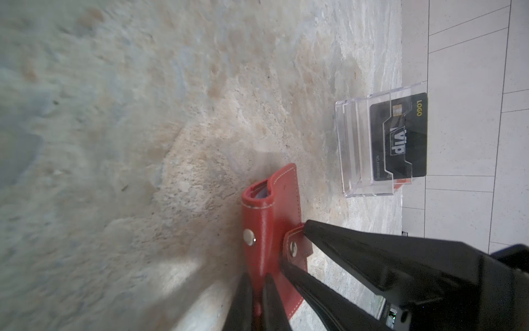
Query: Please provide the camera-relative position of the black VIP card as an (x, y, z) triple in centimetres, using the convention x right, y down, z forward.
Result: (15.6, -5.9, 20.0)
